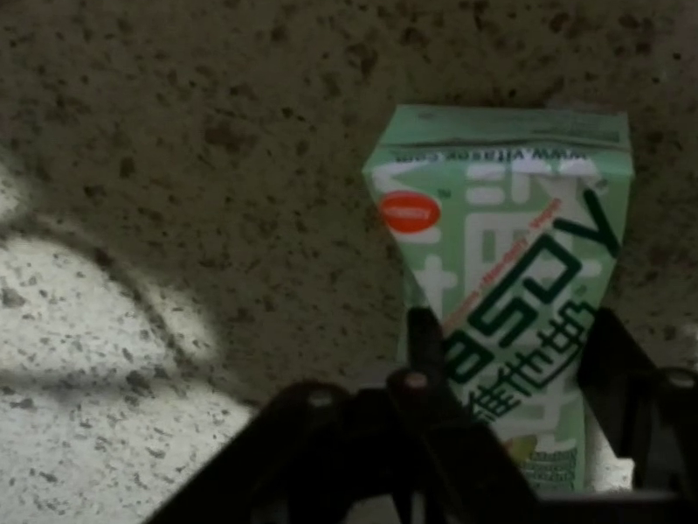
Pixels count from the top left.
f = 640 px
Depth reading at the juice box at (501, 182)? (Unit: inches) Answer: 5.3
Estimate the real-world distance between the spot at (186, 297) and the juice box at (501, 182). (Unit: inches) Answer: 5.6
In terms of depth, which comes first from the camera: the spot at (453, 408) or the spot at (651, 240)? Answer: spot at (453, 408)
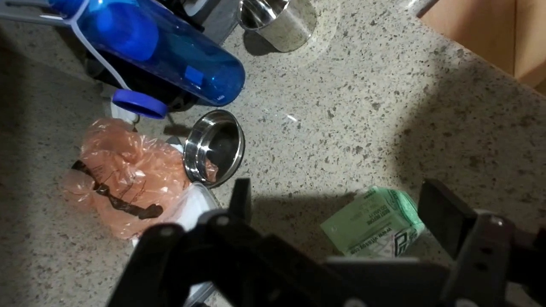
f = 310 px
Depth reading at the blue bottle at (179, 55)? (Unit: inches) Answer: 17.1
Estimate the real-world distance between the spot at (399, 19) and the spot at (529, 96). (Unit: inches) Answer: 6.7
In terms of depth, which comes first from the camera: the spot at (399, 19) or the spot at (529, 290)? Answer: spot at (529, 290)
